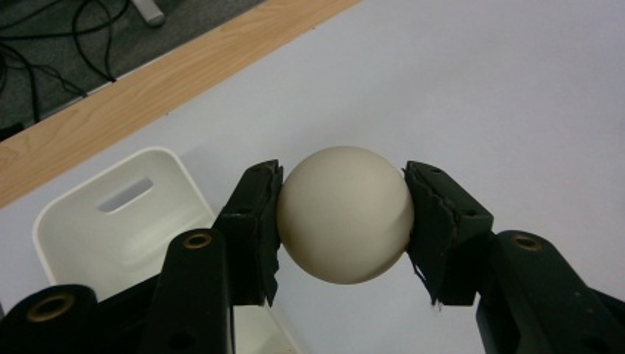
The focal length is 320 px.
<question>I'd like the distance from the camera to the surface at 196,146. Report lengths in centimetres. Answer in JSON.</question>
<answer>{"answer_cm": 32.6}</answer>
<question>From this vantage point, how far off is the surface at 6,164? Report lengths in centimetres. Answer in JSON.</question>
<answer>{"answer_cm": 34.3}</answer>
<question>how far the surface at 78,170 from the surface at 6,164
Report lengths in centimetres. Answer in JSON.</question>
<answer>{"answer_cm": 10.2}</answer>
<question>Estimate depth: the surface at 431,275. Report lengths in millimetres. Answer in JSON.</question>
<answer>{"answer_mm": 81}</answer>
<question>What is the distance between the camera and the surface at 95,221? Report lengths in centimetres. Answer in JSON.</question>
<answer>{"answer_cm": 23.6}</answer>
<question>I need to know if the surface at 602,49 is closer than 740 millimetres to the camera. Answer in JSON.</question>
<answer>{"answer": true}</answer>
